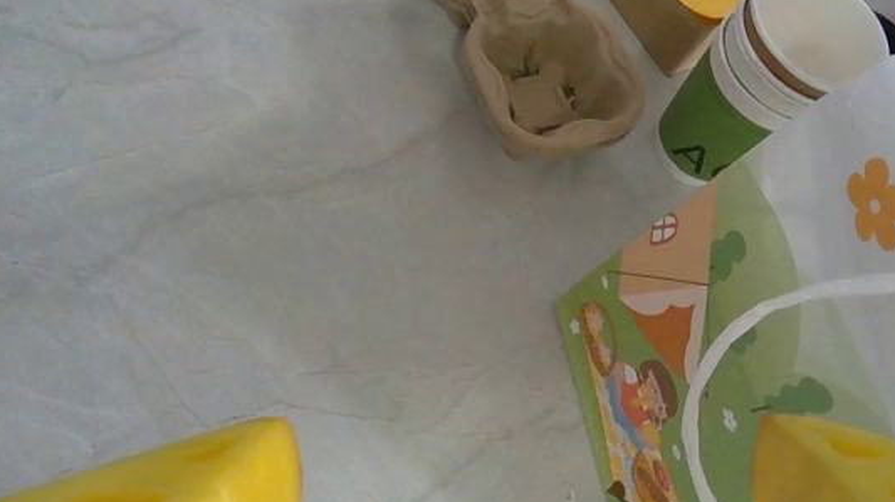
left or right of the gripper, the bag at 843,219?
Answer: That's right.
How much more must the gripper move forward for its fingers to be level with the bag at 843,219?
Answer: Around 0.108 m forward.
